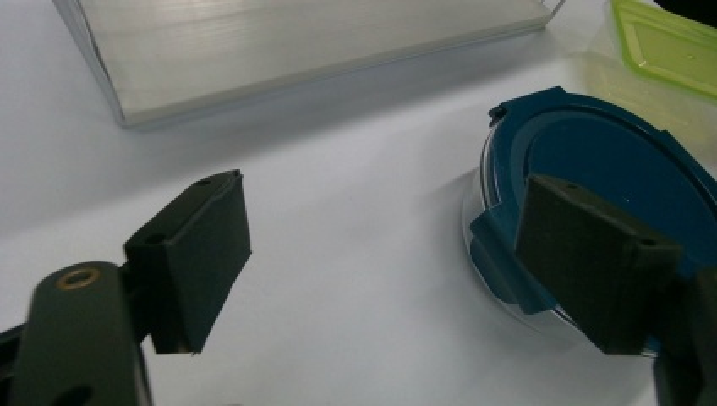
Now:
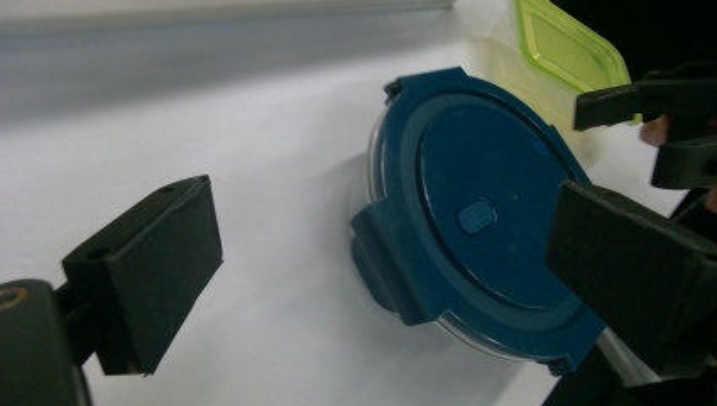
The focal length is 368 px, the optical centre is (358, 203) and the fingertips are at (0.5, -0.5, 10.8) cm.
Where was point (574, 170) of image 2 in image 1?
[695, 172]
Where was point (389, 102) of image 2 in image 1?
[494, 124]
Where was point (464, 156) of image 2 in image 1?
[570, 165]
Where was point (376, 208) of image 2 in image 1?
[492, 213]
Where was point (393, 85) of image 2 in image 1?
[496, 109]
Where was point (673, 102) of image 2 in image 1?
out of view
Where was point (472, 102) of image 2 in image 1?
[575, 116]
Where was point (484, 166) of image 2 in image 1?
[592, 173]
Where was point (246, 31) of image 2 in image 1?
[362, 78]
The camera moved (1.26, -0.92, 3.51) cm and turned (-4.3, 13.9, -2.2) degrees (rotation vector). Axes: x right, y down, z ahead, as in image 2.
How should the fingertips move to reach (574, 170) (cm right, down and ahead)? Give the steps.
Match in image 1: (695, 172)
Lens distortion: small, but the shift is too small to rely on once the turn is undone
Depth by eye: about 21.7 cm
Right of the camera = (x - centre x) * depth / focal length = (574 - 358) * 21.7 / 368 = 12.7 cm
Down from the camera = (y - centre y) * depth / focal length = (170 - 203) * 21.7 / 368 = -1.9 cm
Offset = (right, down, depth) - fingertips = (12.7, -1.9, 21.7) - (0.5, -0.5, 10.8) = (12.2, -1.4, 10.9) cm
If I closed now, would that point be between the fingertips? no
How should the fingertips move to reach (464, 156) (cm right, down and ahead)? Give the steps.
Match in image 1: (570, 165)
Lens distortion: small
Without the rotation = (570, 165) rotated by (4.3, -13.9, 2.2) degrees = (467, 148)
Shift in y = 148 - 156 = -8 px, too small to triangulate
Depth by eye: about 17.4 cm
Right of the camera = (x - centre x) * depth / focal length = (464 - 358) * 17.4 / 368 = 5.0 cm
Down from the camera = (y - centre y) * depth / focal length = (156 - 203) * 17.4 / 368 = -2.2 cm
Offset = (right, down, depth) - fingertips = (5.0, -2.2, 17.4) - (0.5, -0.5, 10.8) = (4.5, -1.7, 6.6) cm
If I closed now, would that point be between the fingertips? no
